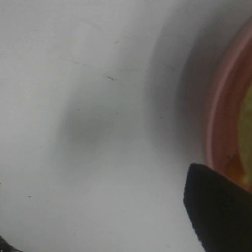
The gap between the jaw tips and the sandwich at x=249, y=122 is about 4.8in.
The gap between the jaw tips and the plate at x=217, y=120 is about 4.4in.
